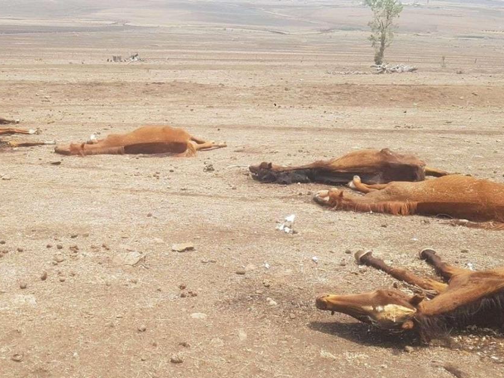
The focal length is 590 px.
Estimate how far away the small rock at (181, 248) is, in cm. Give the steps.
Opposite edges: (170, 249), (194, 246)
Real size ≈ 26.4 cm
Size in the image = sqrt((194 - 170)^2 + (249 - 246)^2) = 24 px
Distance from the camera = focal length * real size / size in the image = 590 * 26.4 / 24 = 649.0 cm
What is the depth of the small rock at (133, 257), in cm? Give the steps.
Opposite edges: (123, 258), (145, 258)
Real size ≈ 23.0 cm
Size in the image = 145 - 123 = 22 px
Distance from the camera = focal length * real size / size in the image = 590 * 23.0 / 22 = 616.8 cm
